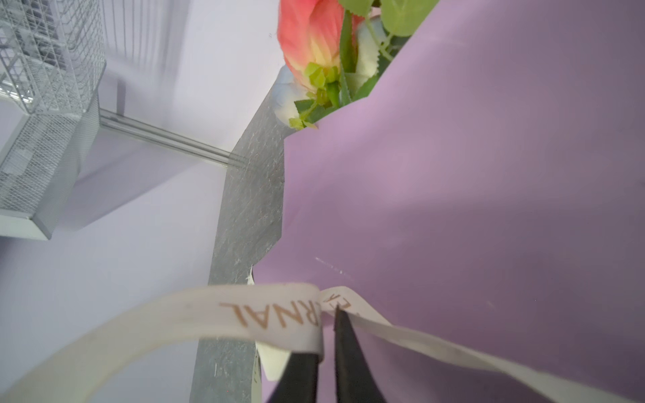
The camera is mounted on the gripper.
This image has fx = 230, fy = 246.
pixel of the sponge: Sponge not visible
